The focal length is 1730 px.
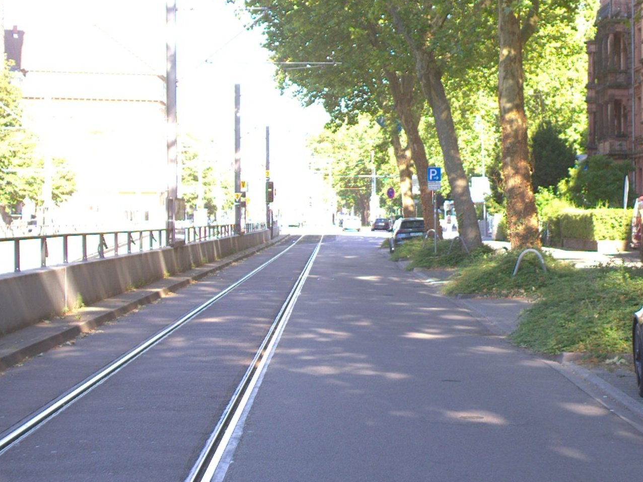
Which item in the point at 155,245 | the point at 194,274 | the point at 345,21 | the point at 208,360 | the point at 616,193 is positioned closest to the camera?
the point at 208,360

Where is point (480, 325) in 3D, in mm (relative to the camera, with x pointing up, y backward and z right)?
(-1221, -25088, 2312)

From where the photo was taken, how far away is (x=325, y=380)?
1608 centimetres

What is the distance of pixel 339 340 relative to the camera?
2139 centimetres

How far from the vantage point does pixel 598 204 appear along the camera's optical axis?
76923 mm

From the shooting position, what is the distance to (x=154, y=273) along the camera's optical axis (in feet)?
112

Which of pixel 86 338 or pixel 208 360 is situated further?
pixel 86 338

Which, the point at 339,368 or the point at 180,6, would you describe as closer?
the point at 339,368

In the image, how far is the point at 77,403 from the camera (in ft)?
46.4

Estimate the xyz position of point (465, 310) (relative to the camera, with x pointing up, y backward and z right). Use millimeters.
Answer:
(-1137, -28544, 2380)

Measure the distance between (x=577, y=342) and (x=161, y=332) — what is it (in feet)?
21.2

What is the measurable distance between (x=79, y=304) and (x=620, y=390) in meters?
11.1

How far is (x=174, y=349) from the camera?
19.8 metres

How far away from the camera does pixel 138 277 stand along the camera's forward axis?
31496 mm

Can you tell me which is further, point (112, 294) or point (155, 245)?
point (155, 245)

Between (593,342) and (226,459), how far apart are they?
7.59 m

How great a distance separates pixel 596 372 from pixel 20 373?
564 cm

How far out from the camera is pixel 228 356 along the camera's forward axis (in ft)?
61.6

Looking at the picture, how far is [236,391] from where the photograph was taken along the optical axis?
15157 mm

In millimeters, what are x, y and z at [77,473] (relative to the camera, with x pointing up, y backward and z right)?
(-1361, -10181, -1435)

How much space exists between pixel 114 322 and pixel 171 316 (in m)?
2.20

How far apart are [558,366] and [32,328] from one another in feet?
21.7

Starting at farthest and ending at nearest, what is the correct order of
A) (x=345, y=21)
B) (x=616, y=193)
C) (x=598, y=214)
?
(x=616, y=193), (x=598, y=214), (x=345, y=21)
